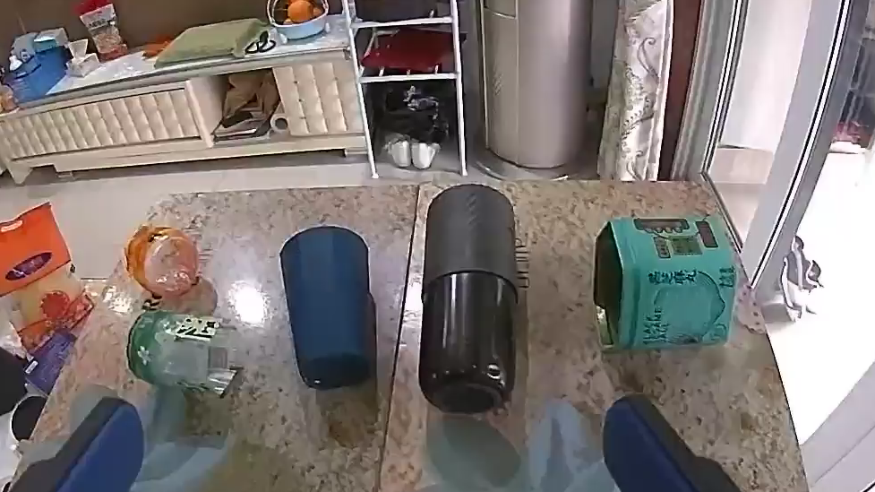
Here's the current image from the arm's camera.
Operator: In this frame rotated by 180 degrees, is the blue cup to the right or left of the black tumbler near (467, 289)?
Robot: right
Operator: Turning the photo upside down by flipping it top to bottom, on which side would the teal tin near (666, 277) appear, right or left?
Robot: right
